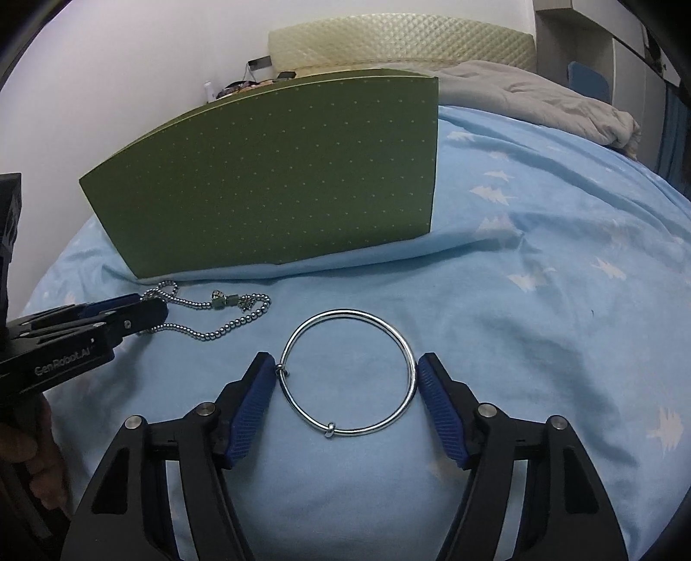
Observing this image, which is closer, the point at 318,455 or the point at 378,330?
the point at 318,455

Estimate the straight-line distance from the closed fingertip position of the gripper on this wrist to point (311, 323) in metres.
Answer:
0.026

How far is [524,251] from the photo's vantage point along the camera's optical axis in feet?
0.499

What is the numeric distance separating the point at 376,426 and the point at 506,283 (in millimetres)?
108

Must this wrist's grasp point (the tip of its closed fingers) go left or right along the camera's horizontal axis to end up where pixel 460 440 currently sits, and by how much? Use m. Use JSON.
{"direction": "right", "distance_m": 0.034}

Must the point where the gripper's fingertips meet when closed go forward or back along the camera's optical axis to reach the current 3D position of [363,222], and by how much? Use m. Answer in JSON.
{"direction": "forward", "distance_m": 0.019}

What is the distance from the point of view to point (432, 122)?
0.104m

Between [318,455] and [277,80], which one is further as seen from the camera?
[277,80]

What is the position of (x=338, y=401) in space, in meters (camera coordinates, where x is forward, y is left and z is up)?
(0.107, 0.002, -0.049)

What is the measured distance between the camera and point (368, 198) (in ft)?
0.449

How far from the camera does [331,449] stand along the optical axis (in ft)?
0.303

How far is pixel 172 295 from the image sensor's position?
0.543ft

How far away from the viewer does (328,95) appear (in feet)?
0.321

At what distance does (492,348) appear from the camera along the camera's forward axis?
0.111 metres

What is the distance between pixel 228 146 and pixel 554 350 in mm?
192

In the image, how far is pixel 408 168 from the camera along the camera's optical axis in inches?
4.84

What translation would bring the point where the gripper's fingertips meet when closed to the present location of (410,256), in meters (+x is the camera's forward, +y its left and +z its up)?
(0.024, -0.038, 0.055)

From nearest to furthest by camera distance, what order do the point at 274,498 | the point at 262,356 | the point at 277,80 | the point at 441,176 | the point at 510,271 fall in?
the point at 274,498, the point at 262,356, the point at 510,271, the point at 441,176, the point at 277,80

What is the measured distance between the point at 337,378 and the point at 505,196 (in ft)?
0.715

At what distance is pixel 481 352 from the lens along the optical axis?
0.366 ft

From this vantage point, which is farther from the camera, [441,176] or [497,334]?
[441,176]

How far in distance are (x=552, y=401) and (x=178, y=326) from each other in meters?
0.206

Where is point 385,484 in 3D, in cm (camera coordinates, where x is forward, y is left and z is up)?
(7.9, -1.6, -7.4)

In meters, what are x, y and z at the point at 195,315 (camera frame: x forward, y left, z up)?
(0.150, 0.094, -0.017)

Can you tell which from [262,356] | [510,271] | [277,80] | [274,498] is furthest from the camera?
[277,80]

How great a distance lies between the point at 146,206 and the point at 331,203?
125 mm

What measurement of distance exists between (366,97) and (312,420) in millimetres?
143
